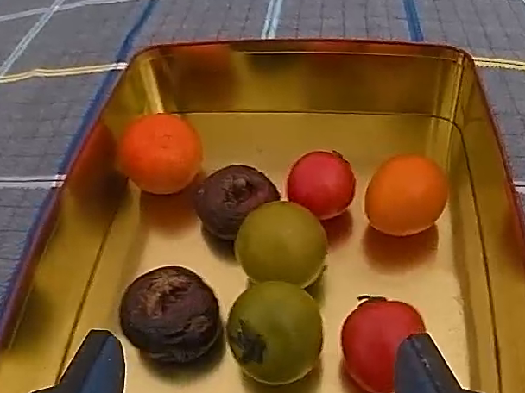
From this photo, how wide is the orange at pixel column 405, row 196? 0.036 m
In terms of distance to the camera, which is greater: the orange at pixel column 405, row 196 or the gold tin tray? the gold tin tray
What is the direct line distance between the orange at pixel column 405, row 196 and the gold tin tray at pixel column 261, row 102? 0.112 m
